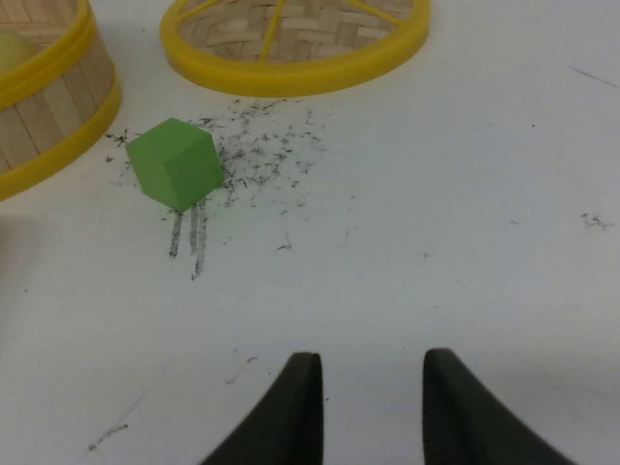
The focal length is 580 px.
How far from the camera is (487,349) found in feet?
0.80

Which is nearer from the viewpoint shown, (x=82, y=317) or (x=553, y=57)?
(x=82, y=317)

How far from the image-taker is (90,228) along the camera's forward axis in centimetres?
33.4

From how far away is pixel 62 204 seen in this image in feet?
1.16

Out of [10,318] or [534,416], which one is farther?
[10,318]

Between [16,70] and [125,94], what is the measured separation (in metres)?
0.11

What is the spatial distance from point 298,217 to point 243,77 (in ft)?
0.47

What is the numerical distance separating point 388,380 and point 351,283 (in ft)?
0.19

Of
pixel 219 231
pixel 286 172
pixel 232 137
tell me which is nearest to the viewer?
pixel 219 231

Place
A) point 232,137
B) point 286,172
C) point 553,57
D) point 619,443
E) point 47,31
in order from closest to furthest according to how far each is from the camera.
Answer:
point 619,443 < point 286,172 < point 232,137 < point 553,57 < point 47,31

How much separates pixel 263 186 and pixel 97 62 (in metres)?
0.15

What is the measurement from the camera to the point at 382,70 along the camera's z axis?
0.43 m

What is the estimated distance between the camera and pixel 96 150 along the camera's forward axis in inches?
15.51

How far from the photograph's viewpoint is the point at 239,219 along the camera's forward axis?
326mm

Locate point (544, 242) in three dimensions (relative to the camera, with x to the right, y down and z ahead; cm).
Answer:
(11.7, 0.5, 28.7)

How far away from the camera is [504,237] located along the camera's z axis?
293mm

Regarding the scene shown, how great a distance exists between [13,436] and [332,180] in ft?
0.66

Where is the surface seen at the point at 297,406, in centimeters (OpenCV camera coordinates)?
(-0.2, 2.7, 9.1)

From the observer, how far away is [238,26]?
0.45 metres

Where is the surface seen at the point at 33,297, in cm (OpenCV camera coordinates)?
(-13.6, 3.2, 29.9)

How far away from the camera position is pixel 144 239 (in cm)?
32.3

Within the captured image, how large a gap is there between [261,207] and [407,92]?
14.8 centimetres

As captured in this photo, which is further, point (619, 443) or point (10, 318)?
point (10, 318)
